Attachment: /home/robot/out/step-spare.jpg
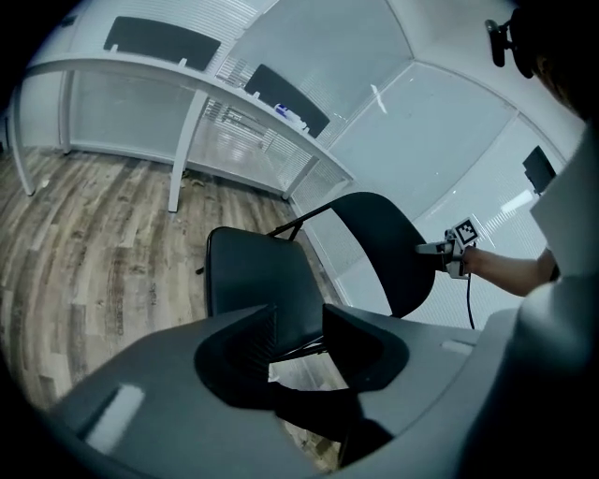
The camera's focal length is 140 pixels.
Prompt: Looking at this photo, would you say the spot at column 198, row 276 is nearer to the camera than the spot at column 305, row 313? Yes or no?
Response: no

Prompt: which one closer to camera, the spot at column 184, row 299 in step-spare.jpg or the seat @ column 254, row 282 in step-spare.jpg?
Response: the seat @ column 254, row 282 in step-spare.jpg

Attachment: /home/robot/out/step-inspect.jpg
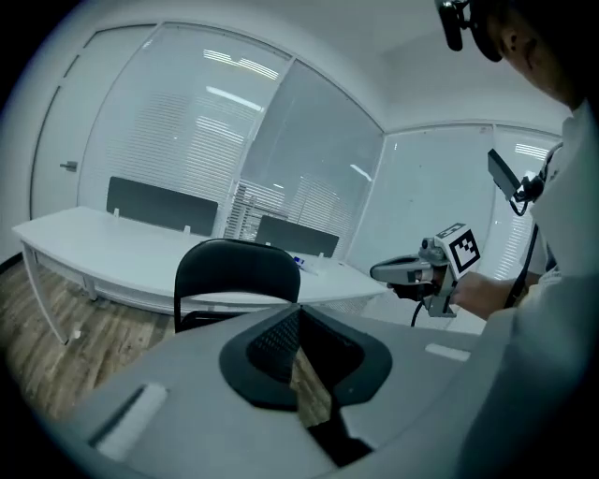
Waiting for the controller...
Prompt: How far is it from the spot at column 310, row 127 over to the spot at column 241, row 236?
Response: around 100.0 centimetres

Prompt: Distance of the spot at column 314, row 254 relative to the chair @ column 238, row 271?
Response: around 92.1 centimetres

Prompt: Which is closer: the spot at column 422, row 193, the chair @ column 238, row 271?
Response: the chair @ column 238, row 271

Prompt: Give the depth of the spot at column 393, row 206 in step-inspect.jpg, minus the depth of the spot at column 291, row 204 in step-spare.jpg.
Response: -59.3 centimetres

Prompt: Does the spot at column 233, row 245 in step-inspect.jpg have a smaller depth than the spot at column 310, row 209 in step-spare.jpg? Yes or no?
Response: yes

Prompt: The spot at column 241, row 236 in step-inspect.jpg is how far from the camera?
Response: around 97.6 centimetres

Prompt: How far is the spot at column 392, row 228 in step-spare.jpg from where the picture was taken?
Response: around 39.7 centimetres

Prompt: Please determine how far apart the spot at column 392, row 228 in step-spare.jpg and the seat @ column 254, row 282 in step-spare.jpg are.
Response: around 44.5 centimetres

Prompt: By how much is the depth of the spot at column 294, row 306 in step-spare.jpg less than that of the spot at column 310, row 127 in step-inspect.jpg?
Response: 55.7 centimetres

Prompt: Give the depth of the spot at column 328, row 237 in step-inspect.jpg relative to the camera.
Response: around 129.2 centimetres

